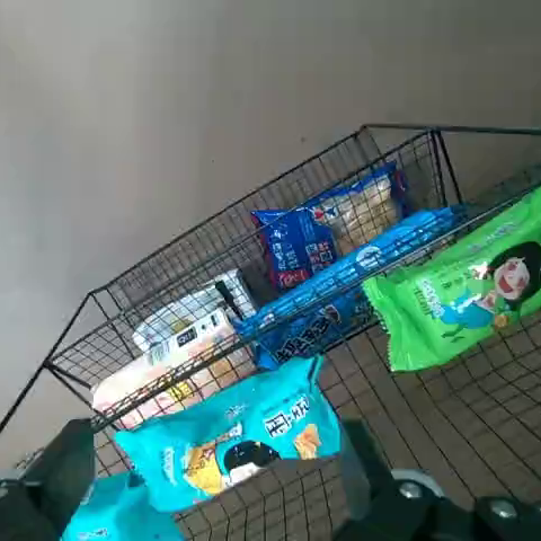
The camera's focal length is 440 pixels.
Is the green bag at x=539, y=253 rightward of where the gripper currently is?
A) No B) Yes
B
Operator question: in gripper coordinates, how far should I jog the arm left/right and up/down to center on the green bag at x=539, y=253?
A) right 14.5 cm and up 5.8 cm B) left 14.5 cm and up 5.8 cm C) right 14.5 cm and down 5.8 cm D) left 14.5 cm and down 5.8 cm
A
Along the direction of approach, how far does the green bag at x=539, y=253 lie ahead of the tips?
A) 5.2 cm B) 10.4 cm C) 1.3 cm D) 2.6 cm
A
